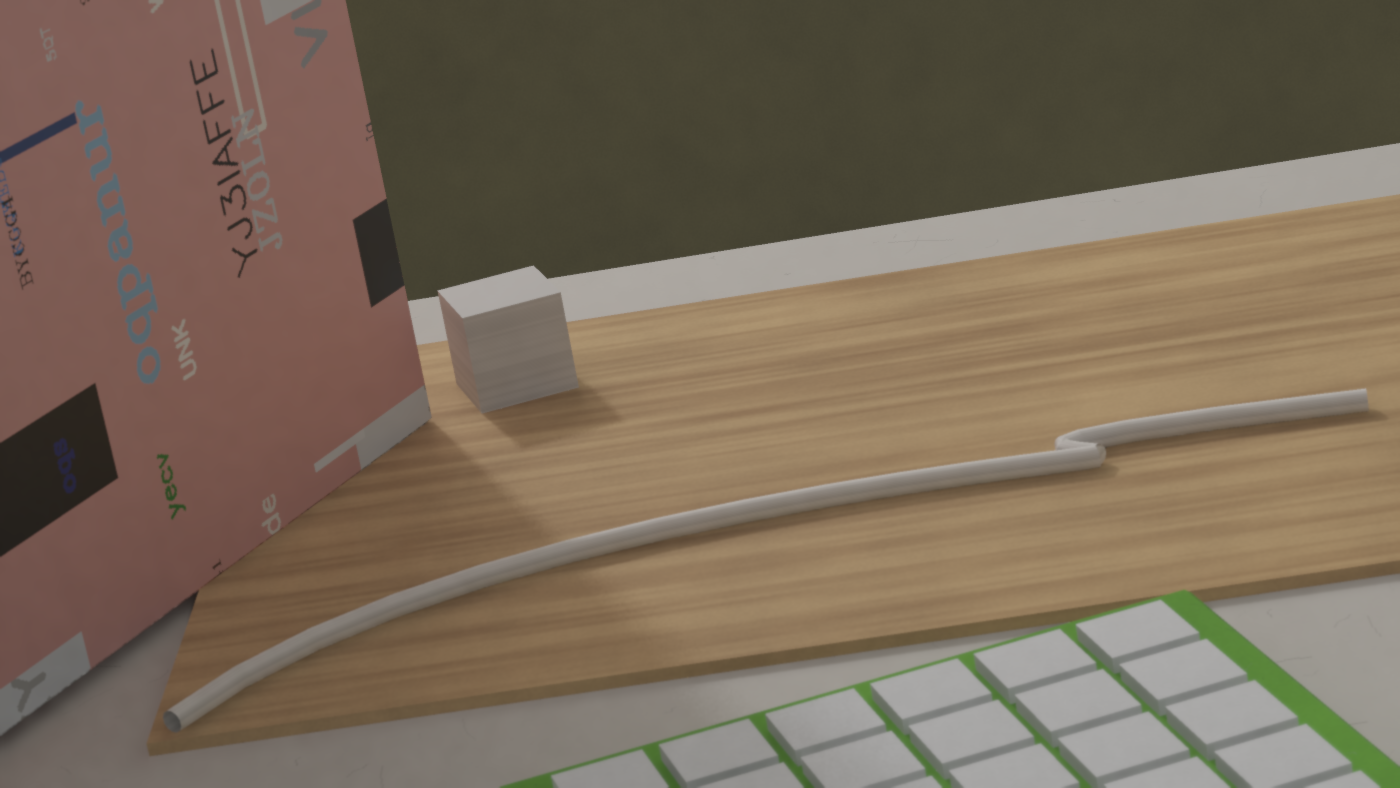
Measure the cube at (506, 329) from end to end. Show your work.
Actual size ~ 3.0 cm
Edge pixels: (493, 276), (524, 401)
Size in pixels = sqrt((524 - 493)**2 + (401 - 276)**2) = 129 px
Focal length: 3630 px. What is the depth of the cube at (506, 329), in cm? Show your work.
Depth = focal length * actual size / size in pixels = 3630 * 3.0 / 129 = 84.4 cm
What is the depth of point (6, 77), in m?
0.69
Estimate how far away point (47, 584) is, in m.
0.70
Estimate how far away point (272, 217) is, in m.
0.76
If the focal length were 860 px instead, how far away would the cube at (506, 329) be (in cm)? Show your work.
Depth = focal length * actual size / size in pixels = 860 * 3.0 / 129 = 20.0 cm
